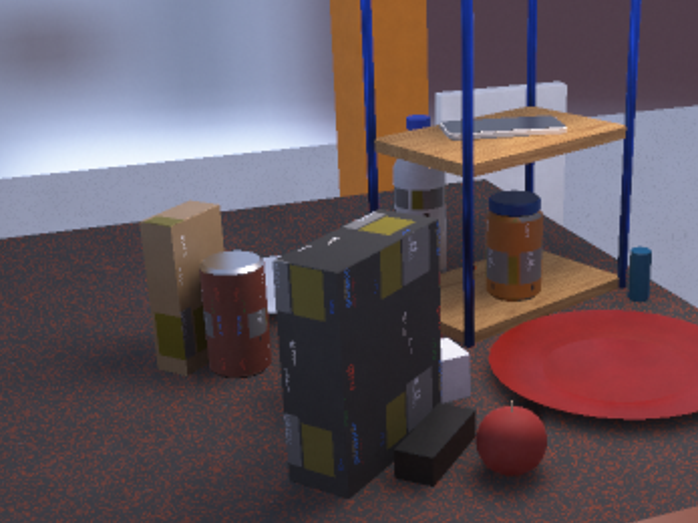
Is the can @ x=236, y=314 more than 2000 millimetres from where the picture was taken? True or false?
False
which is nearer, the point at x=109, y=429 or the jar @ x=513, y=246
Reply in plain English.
The nearer to the camera, of the point at x=109, y=429 and the jar @ x=513, y=246, is the point at x=109, y=429.
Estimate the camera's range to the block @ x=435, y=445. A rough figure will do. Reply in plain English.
The block @ x=435, y=445 has a depth from the camera of 943 millimetres.
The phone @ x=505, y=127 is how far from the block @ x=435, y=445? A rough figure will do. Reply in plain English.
The Euclidean distance from the block @ x=435, y=445 to the phone @ x=505, y=127 measures 459 millimetres.
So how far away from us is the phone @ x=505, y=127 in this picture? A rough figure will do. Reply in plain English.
The camera sees the phone @ x=505, y=127 at a depth of 1258 millimetres.
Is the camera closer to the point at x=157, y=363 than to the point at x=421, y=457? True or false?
False
